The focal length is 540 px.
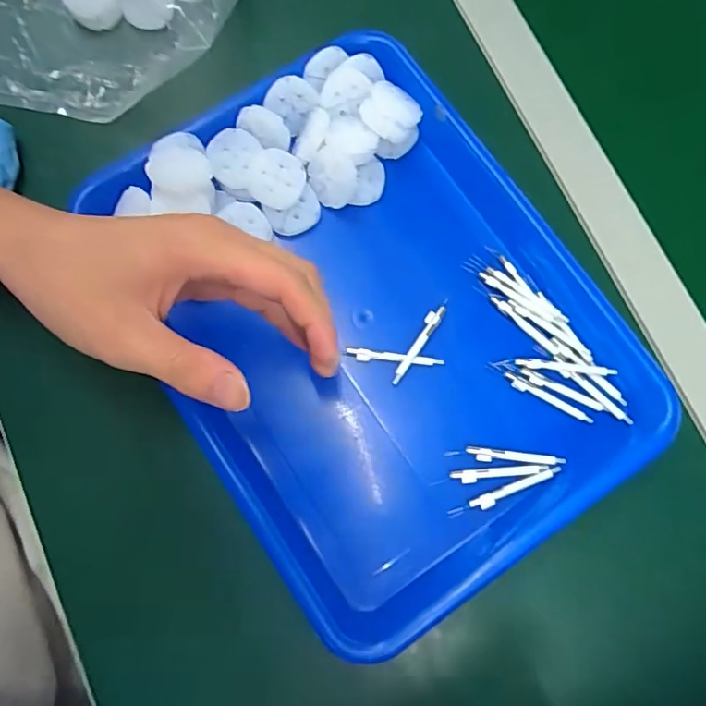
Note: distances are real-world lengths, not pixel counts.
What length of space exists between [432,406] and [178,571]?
0.187m

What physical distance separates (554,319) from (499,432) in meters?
0.081

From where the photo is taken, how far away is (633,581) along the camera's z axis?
13.29 inches

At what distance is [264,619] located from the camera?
32.8cm

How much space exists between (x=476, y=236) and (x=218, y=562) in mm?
269

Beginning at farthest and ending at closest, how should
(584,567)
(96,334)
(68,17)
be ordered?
(68,17) → (584,567) → (96,334)

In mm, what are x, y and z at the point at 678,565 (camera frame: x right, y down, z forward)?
(200, 130, 333)

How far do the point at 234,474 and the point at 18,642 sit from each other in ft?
0.616

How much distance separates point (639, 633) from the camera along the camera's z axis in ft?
1.071

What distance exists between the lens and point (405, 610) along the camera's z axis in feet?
0.985

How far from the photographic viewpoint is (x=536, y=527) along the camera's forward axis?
31.5 cm

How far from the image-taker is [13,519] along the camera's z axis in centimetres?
38.4

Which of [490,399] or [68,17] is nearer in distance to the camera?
[490,399]

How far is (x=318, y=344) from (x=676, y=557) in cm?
26.7

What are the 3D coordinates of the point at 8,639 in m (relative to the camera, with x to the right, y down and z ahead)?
(-0.218, 0.181, 0.344)

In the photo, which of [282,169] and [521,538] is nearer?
[521,538]

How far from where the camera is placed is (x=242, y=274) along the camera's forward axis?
23.4cm

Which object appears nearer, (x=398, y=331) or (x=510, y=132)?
(x=398, y=331)

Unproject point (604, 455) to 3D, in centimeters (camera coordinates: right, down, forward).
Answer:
(15.2, 6.2, 32.9)

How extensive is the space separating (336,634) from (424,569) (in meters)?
0.060

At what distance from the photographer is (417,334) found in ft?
1.129

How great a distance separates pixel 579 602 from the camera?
337 mm

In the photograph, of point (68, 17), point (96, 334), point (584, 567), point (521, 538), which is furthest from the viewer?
point (68, 17)
